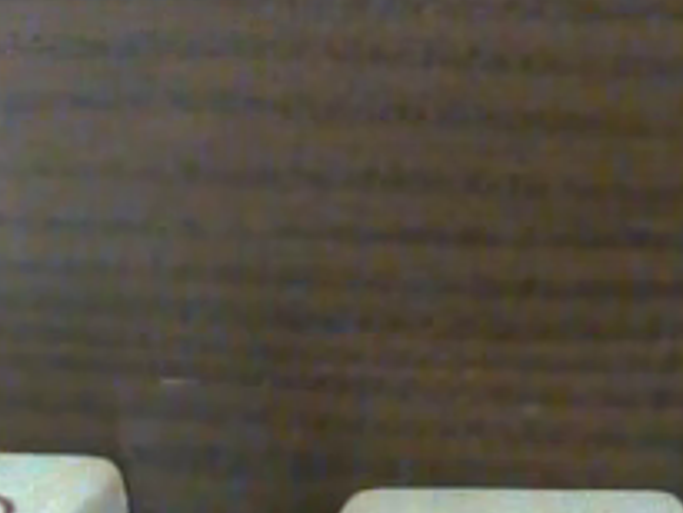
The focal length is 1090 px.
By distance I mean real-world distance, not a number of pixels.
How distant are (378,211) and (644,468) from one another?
3.2 cm

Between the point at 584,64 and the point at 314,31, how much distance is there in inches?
0.86

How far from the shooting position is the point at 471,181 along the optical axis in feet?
0.29

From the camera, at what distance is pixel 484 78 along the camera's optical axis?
0.09m

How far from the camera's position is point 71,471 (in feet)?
0.31

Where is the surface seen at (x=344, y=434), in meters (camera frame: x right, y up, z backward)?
(0.001, -0.016, -0.095)

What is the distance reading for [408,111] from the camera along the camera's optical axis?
0.09m

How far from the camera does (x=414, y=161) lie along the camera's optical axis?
0.294 feet

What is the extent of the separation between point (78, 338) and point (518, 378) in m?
0.04

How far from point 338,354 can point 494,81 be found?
0.03m

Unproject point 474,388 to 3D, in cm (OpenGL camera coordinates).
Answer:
(1.2, -1.1, -9.2)

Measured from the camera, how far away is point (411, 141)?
0.293 ft

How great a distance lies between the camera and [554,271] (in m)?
0.09

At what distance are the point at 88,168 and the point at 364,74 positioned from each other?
0.02 metres

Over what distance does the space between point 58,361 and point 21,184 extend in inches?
0.61

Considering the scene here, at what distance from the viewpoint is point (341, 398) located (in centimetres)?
9.4

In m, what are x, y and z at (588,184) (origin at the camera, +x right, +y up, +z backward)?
(0.020, 0.006, -0.088)

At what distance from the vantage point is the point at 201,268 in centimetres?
9.4
